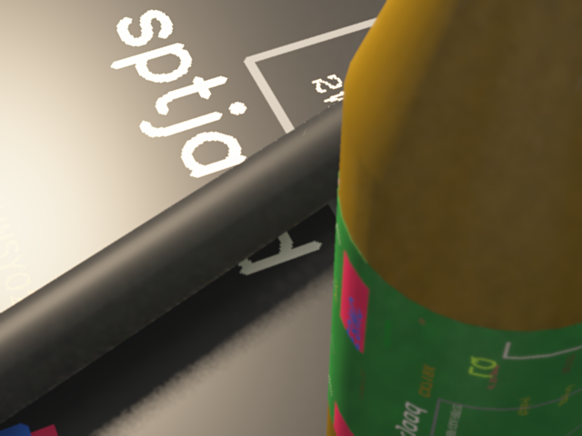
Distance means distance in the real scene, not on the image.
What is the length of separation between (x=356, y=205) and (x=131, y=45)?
0.224 metres

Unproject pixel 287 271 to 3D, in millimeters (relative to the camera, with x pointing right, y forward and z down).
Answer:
(-1, 335, 16)

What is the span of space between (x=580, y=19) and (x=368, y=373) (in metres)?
0.093

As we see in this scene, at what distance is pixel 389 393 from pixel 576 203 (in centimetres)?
6.8

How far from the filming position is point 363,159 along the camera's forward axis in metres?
0.179

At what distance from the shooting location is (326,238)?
34.3 cm

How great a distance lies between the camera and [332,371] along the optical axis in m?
0.246

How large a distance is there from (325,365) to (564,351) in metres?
0.128

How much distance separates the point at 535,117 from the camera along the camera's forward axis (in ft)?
0.516

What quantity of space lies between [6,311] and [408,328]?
14.0cm

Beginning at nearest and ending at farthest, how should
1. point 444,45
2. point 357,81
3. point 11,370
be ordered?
1. point 444,45
2. point 357,81
3. point 11,370

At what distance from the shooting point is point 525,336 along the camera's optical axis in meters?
0.187

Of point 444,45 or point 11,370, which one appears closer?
point 444,45

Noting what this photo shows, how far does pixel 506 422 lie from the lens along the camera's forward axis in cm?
21.2

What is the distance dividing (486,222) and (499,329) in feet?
0.087

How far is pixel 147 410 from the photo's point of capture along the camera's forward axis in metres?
0.307

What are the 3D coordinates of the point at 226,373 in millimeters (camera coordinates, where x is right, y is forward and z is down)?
(-18, 313, 43)

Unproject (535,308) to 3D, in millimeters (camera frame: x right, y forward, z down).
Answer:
(39, 181, 15)

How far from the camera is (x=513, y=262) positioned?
172 millimetres

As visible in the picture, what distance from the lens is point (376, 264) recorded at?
0.631 ft

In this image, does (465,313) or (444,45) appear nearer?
(444,45)

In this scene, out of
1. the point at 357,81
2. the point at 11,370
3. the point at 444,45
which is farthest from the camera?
the point at 11,370

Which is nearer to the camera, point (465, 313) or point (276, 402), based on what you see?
point (465, 313)
